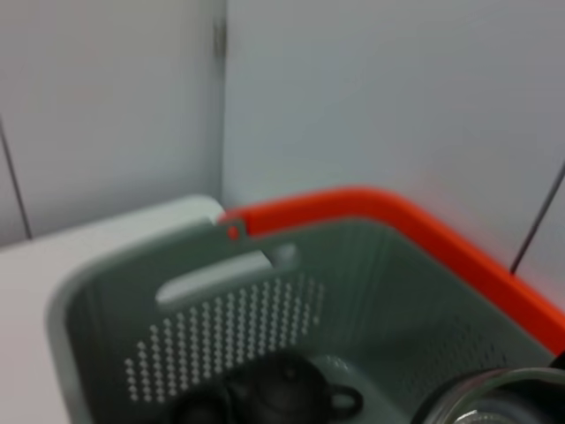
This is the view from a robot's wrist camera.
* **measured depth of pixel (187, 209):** 69.0 centimeters
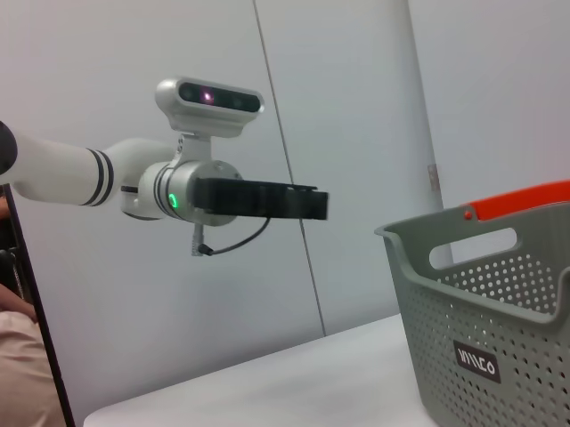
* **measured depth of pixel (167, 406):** 72.6 centimeters
